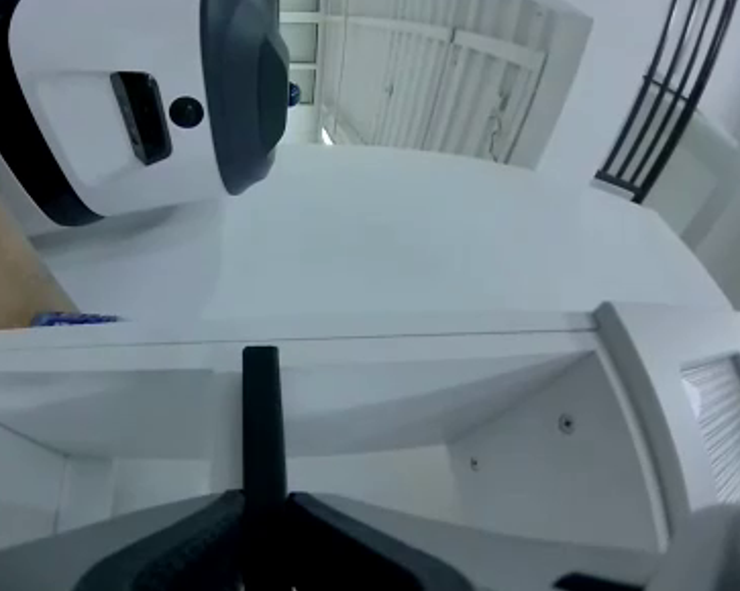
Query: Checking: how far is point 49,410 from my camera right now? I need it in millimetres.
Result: roughly 125 millimetres
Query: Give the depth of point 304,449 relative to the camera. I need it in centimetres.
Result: roughly 27.4 centimetres
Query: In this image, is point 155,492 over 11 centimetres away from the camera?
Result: yes
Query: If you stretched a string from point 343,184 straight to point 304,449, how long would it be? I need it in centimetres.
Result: roughly 85.7 centimetres
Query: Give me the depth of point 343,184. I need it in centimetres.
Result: roughly 96.9 centimetres
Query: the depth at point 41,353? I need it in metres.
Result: roughly 0.099 metres
